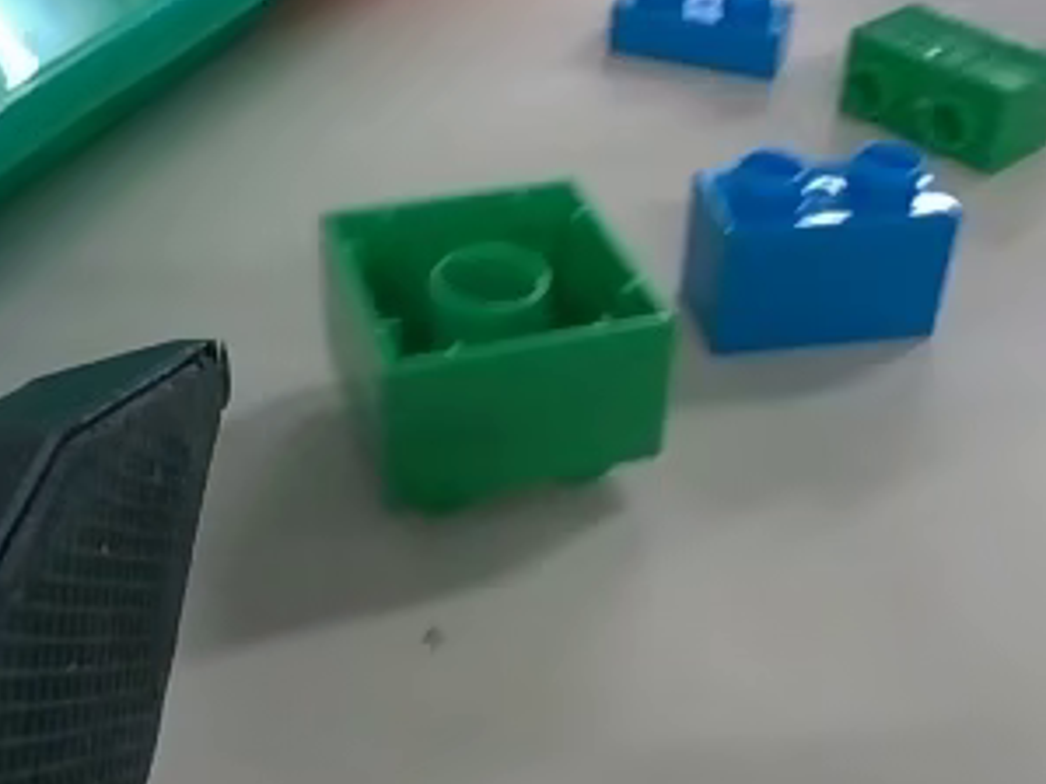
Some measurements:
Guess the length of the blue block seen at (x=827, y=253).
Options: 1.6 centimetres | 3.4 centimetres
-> 3.4 centimetres
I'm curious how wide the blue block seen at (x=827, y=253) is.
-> 2.3 centimetres
